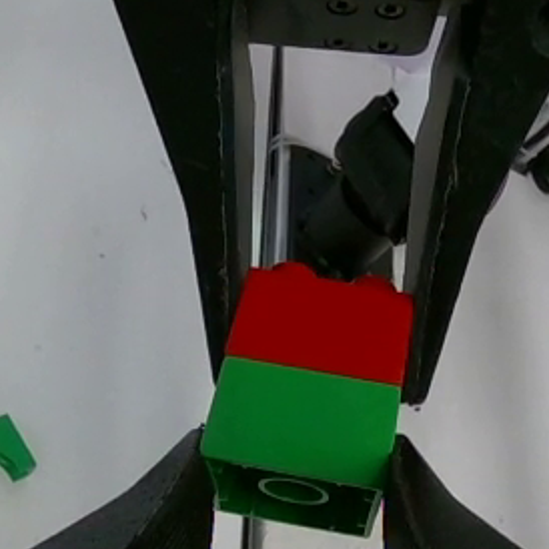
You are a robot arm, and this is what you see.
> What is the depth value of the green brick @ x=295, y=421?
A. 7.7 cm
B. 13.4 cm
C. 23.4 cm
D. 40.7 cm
B. 13.4 cm
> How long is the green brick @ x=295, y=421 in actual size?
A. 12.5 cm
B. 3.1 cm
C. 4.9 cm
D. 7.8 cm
B. 3.1 cm
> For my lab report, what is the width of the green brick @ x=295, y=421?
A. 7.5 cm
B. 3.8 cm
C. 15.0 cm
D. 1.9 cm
D. 1.9 cm
